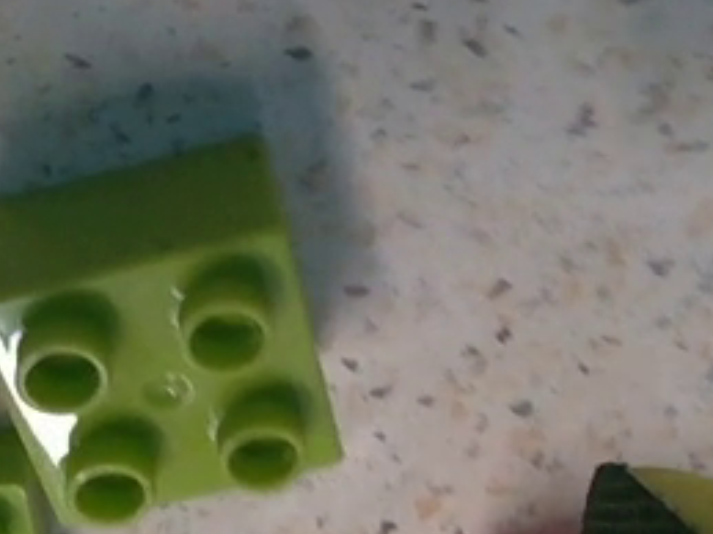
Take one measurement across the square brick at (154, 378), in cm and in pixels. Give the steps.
Physical span ≈ 3.5 cm
Endpoints: (104, 175), (184, 498)
Apparent span = √((184 - 104)² + (498 - 175)²) = 333 px
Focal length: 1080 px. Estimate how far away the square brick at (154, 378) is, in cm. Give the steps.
Depth = focal length · physical span / apparent span = 1080 · 3.5 / 333 = 11.4 cm
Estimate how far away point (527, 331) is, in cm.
13.2
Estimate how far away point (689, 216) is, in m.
0.125
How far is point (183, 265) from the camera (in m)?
0.101
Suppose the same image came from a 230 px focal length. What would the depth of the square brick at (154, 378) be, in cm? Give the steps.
Depth = focal length · physical span / apparent span = 230 · 3.5 / 333 = 2.4 cm
